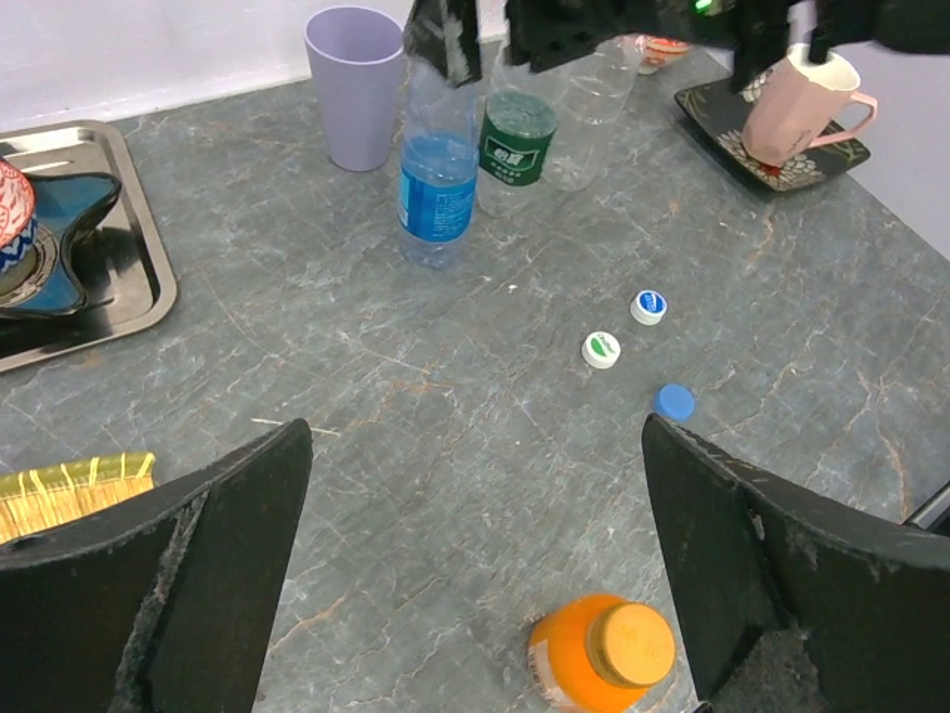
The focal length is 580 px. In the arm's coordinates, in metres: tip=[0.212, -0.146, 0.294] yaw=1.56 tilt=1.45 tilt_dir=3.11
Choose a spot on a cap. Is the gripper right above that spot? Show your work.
Cap: at (601, 349)
Spot straight below the gripper: (419, 614)
Gap right in the picture ≈ 0.147 m
Gap up in the picture ≈ 0.216 m
Picture right, in the arm's axes = (cos(yaw), sin(yaw)) = (cos(1.56), sin(1.56)) = (0.011, 1.000)
Picture up, in the arm's axes = (-sin(yaw), cos(yaw)) = (-1.000, 0.011)
Move = gap right * picture right + gap up * picture up = 0.147 * (0.011, 1.000) + 0.216 * (-1.000, 0.011) = (-0.214, 0.149) m
New position = tip + move = (0.212, -0.146) + (-0.214, 0.149) = (-0.002, 0.003) m
Distance to move = sqrt((-0.214)^2 + 0.149^2) = 0.261 m
Lined up (within 0.02 m)? 0.261 >= 0.02, so no
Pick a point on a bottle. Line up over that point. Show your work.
Bottle: at (440, 132)
Spot straight below the gripper: (419, 614)
Gap right in the picture ≈ -0.010 m, after correcting for the viewing angle (in raw pixels, the point is right of the landing spot)
Gap up in the picture ≈ 0.294 m
Picture right, in the arm's axes = (cos(yaw), sin(yaw)) = (cos(1.56), sin(1.56)) = (0.011, 1.000)
Picture up, in the arm's axes = (-sin(yaw), cos(yaw)) = (-1.000, 0.011)
Move = gap right * picture right + gap up * picture up = -0.010 * (0.011, 1.000) + 0.294 * (-1.000, 0.011) = (-0.294, -0.007) m
New position = tip + move = (0.212, -0.146) + (-0.294, -0.007) = (-0.082, -0.153) m
Distance to move = sqrt((-0.294)^2 + (-0.007)^2) = 0.294 m
Lined up to begin with (within 0.02 m)? 0.294 >= 0.02, so no
